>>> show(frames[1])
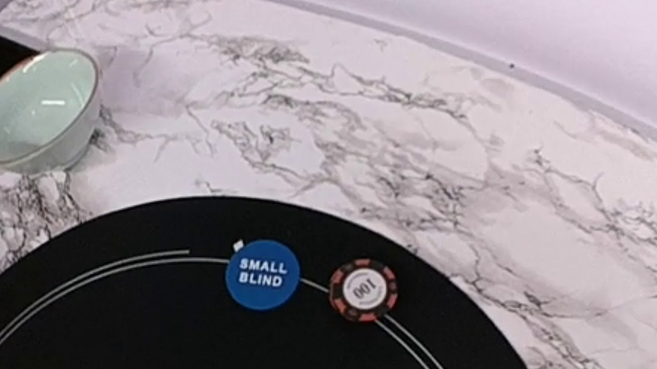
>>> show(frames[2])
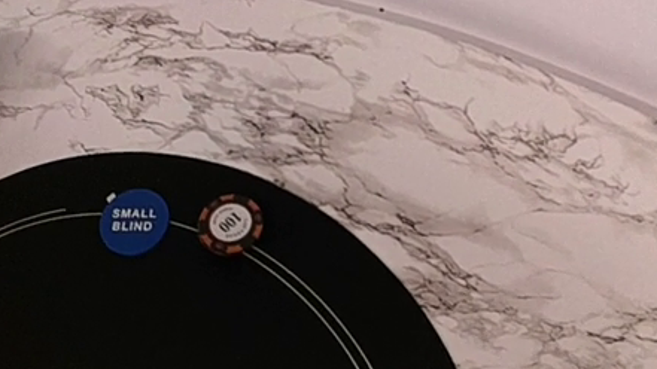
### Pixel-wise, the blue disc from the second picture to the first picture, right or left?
right

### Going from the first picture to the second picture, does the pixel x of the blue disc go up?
no

